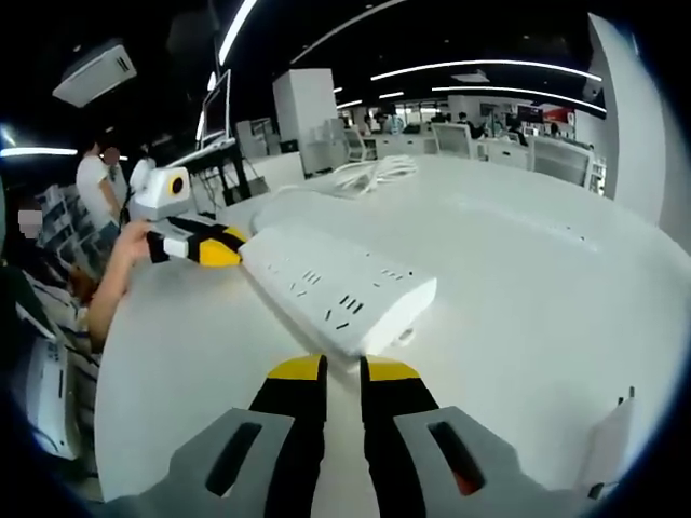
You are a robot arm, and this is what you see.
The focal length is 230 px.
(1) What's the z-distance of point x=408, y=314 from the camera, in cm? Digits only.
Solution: 15.4
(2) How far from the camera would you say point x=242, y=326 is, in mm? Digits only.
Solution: 186
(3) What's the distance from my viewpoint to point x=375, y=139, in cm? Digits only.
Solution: 284.8
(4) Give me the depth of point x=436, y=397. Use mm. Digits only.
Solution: 113
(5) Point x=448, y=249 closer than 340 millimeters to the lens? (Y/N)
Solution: Y
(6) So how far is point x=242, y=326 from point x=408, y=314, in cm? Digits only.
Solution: 14.3
